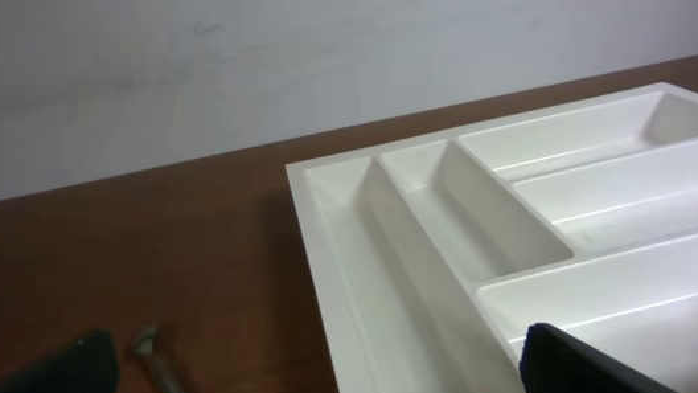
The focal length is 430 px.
- the spot at x=389, y=139 distance from lens: 0.58 m.
- dist the spot at x=20, y=50 to the spot at x=202, y=282: 0.38 m.
- the spot at x=499, y=351 camera depth: 0.24 m.
- the spot at x=20, y=50 camera range: 0.48 m.
- more remote of the spot at x=202, y=282 and the spot at x=674, y=31: The spot at x=674, y=31.
